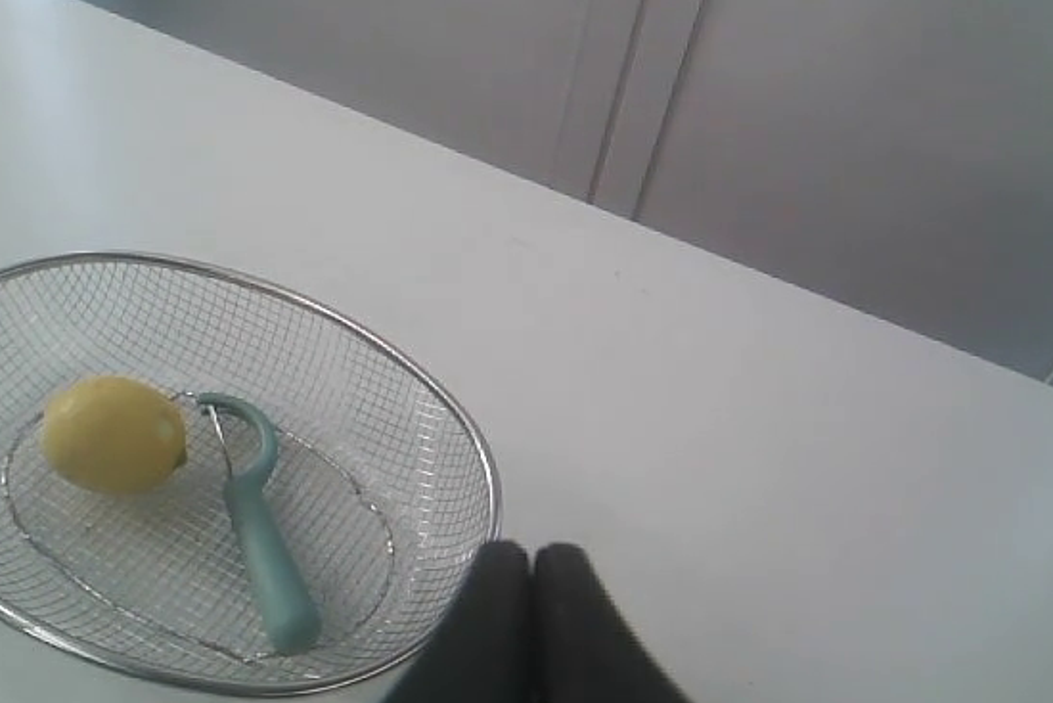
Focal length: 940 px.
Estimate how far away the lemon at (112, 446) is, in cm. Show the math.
Physical size ≈ 5.7 cm
Edges: (112, 376), (112, 493)
Size in pixels = 493 - 376 = 117 px
Distance from the camera = focal length × physical size / size in pixels = 940 × 5.7 / 117 = 45.8 cm
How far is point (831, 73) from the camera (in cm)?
102.3
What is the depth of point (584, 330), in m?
0.646
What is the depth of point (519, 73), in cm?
117.6
